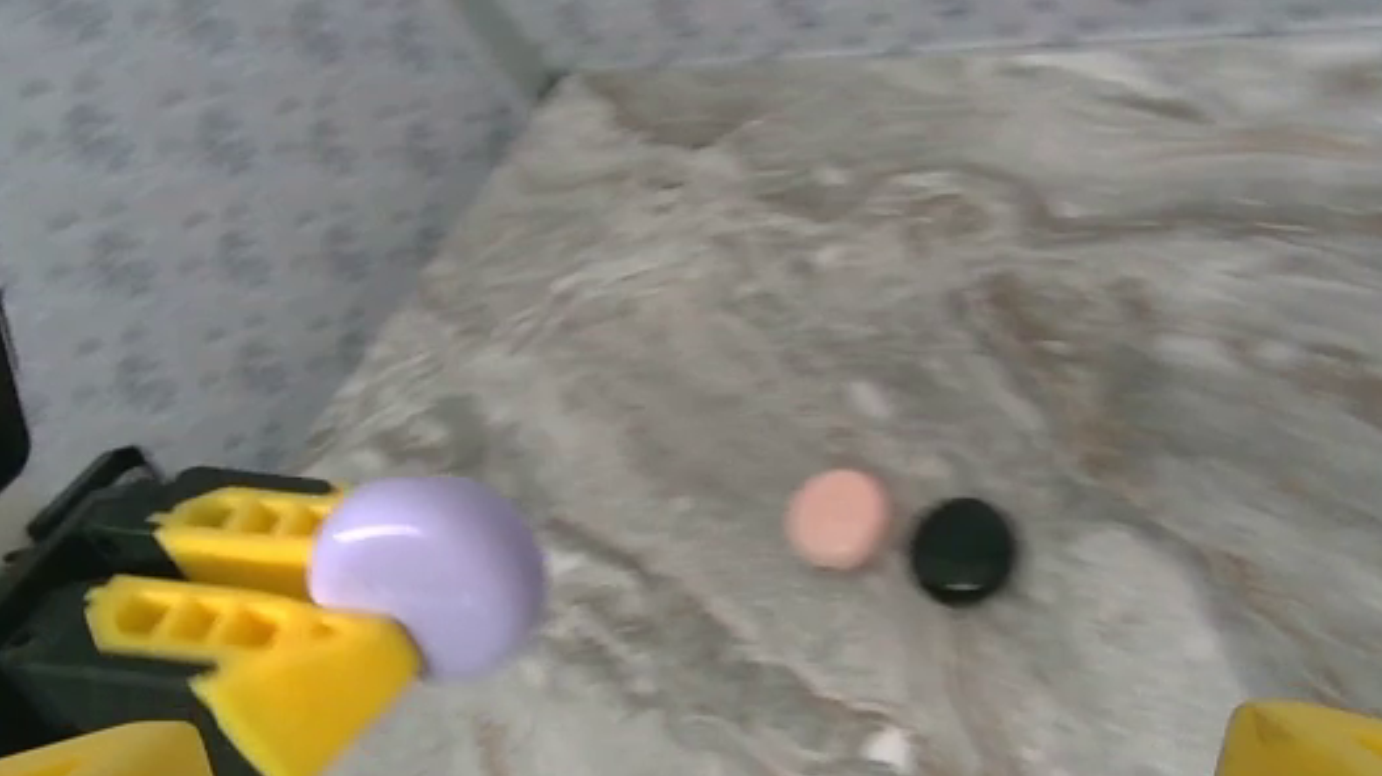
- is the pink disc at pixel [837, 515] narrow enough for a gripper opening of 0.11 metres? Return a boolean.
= True
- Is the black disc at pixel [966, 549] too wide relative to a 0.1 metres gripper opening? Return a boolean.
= False
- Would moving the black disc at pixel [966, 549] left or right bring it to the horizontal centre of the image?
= left
